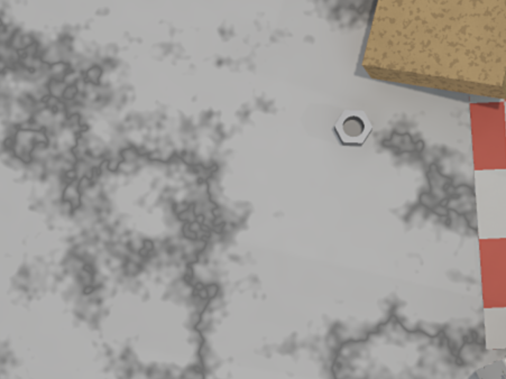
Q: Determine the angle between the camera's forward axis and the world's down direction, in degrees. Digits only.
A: 11
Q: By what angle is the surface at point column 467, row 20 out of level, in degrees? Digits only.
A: 17
